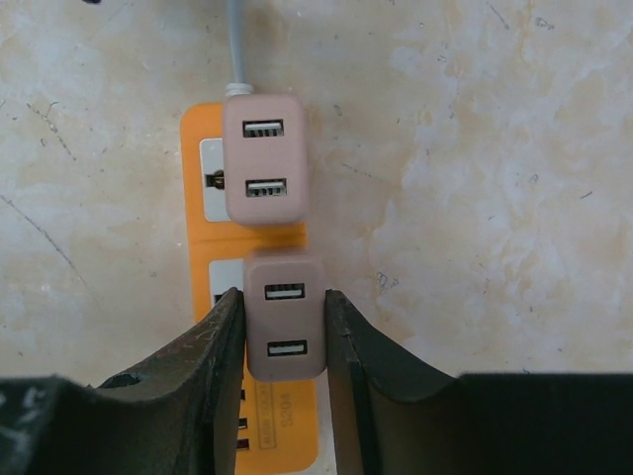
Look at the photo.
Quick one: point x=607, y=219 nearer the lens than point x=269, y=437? No
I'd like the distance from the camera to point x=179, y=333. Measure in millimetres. The depth is 203mm.
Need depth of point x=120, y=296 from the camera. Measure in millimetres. 198mm.
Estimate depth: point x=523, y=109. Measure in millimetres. That's 222mm.
